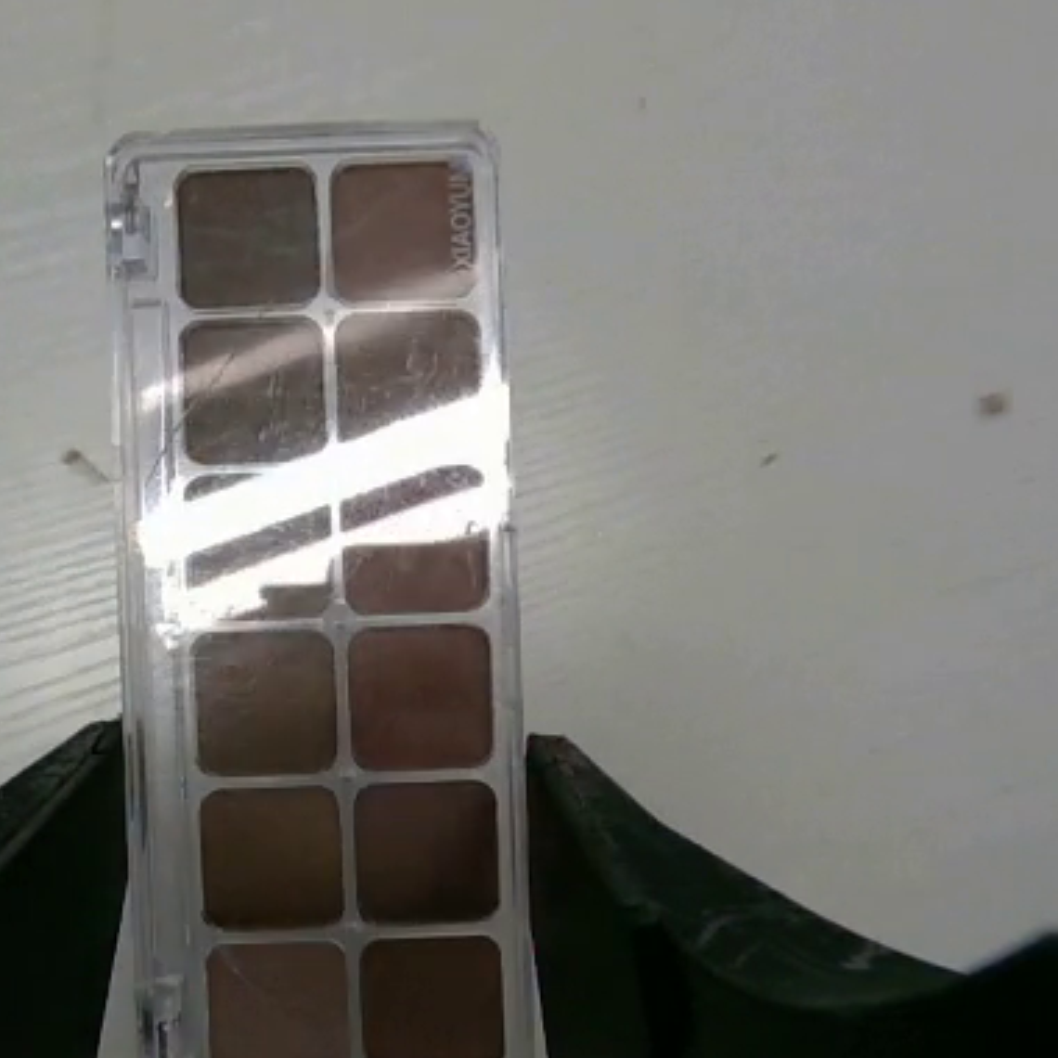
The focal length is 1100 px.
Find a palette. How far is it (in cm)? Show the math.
Position in the image: (313, 377)
Edges: (124, 628), (516, 613)
Apparent size = √((516 - 124)² + (628 - 613)²) = 392 px
Real size ≈ 5.3 cm
Depth = focal length · real size / apparent size = 1100 · 5.3 / 392 = 14.9 cm
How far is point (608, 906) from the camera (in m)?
0.095
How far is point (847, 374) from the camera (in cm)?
24.6
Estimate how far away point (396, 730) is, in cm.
14.7
